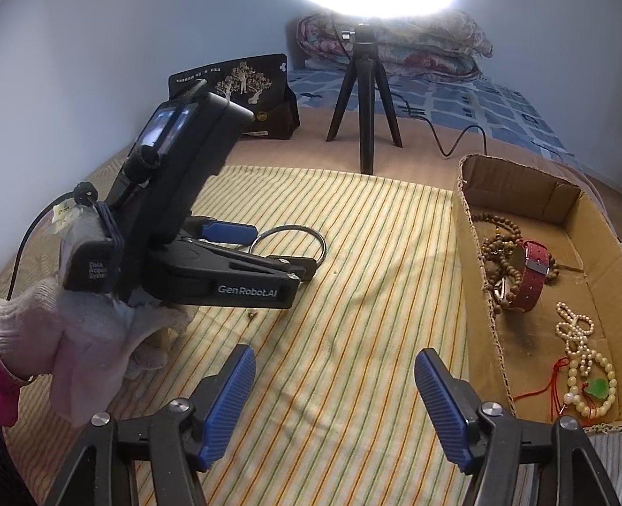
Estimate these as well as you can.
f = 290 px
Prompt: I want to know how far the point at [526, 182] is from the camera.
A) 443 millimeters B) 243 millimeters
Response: B

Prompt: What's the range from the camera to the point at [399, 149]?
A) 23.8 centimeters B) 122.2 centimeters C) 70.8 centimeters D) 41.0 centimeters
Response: D

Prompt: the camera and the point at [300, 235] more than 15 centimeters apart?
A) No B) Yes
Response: B

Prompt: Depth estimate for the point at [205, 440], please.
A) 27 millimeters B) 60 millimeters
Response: B

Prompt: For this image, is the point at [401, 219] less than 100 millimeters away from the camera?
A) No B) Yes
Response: A

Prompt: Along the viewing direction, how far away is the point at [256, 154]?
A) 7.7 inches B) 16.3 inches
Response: B

